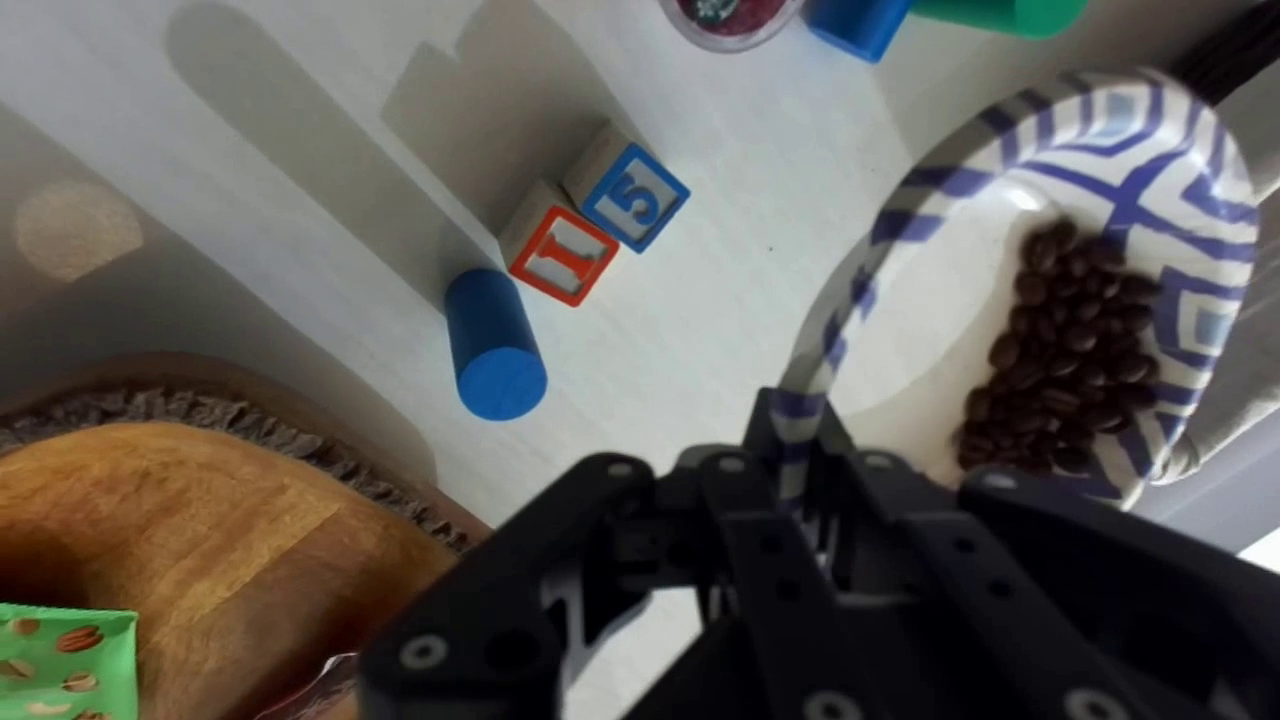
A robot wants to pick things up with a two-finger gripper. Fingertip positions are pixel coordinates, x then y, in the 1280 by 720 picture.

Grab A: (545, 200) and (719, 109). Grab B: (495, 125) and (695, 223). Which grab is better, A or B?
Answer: B

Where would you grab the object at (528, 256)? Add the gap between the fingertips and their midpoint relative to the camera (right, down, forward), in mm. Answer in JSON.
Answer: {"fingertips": [[488, 135], [668, 256]], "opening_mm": 84, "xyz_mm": [-22, -60, 271]}

